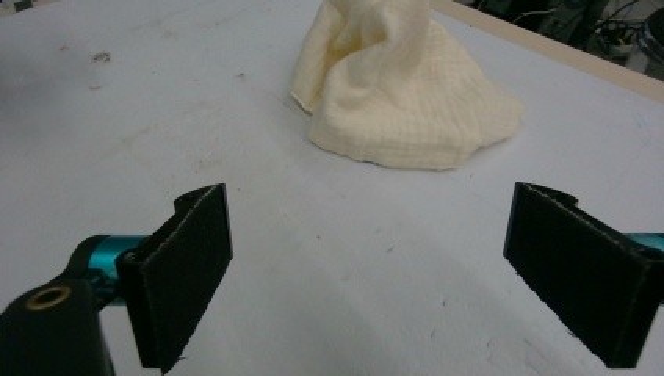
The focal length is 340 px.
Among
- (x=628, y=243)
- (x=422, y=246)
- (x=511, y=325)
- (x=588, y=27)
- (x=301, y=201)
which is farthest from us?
(x=588, y=27)

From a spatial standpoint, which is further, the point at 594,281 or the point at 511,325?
the point at 511,325

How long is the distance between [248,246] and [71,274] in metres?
0.14

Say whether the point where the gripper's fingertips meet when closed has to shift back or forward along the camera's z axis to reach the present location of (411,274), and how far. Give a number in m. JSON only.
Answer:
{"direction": "forward", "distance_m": 0.084}

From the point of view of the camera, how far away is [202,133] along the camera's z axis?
10.82 inches

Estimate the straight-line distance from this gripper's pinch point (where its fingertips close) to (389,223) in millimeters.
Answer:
112

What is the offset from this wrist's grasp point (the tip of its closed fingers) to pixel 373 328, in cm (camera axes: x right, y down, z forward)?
(1.3, 6.7, 6.5)

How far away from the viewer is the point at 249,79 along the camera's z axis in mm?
322

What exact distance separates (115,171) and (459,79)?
0.28m

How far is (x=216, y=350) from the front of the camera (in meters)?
0.17

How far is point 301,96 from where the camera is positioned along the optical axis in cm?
27.7

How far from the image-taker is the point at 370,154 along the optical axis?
0.25m

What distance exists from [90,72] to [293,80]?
8.50 inches

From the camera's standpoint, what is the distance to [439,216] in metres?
0.22

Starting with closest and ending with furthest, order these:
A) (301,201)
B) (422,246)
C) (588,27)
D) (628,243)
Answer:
(628,243)
(422,246)
(301,201)
(588,27)

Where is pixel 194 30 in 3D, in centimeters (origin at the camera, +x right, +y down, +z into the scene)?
(-15.5, -17.8, 38.3)

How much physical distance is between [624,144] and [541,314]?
173 mm

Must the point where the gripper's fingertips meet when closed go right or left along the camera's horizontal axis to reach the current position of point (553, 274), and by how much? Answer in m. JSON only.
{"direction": "right", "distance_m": 0.045}

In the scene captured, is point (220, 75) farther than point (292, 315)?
Yes

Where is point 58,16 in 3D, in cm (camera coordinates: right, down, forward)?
(-33.1, -20.7, 41.0)

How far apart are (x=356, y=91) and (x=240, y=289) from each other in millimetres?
150

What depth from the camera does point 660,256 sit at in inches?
2.42

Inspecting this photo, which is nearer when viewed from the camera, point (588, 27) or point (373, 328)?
point (373, 328)

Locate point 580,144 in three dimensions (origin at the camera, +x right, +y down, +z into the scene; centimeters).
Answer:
(19.3, -3.3, 26.2)

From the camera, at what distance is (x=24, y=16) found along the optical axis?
1.342 feet

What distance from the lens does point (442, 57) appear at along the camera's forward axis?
0.934 ft

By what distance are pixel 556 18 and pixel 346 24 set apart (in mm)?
1727
